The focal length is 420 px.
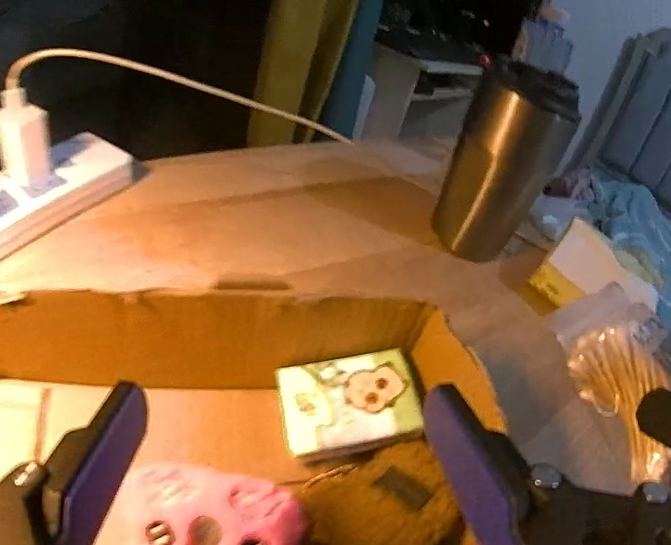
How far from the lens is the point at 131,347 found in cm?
17.5

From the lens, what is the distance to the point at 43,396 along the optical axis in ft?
0.559

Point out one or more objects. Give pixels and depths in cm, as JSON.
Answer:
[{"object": "open cardboard box", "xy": [175, 327], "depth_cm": 17.6}, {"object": "pink soft toy", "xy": [220, 527], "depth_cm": 13.5}, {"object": "power strip", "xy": [38, 193], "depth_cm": 24.7}]

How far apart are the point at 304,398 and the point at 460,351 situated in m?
0.077

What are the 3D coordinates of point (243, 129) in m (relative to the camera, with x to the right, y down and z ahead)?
(-0.207, -0.336, 0.927)

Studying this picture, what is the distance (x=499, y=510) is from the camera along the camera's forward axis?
0.231ft

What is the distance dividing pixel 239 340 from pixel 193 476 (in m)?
0.067

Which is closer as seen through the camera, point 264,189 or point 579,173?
point 264,189

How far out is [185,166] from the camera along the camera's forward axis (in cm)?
35.8

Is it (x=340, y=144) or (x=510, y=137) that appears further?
(x=340, y=144)

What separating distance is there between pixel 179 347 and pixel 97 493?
11.6cm

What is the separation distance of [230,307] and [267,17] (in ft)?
2.484

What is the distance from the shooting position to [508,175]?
0.990ft

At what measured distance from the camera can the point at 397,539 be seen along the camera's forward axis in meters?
0.145

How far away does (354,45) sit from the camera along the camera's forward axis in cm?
86.0

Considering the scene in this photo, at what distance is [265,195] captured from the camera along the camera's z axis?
35.5 cm

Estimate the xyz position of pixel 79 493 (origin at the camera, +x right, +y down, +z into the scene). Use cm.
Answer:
(-4.9, 4.4, 6.3)

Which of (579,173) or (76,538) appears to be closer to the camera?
(76,538)
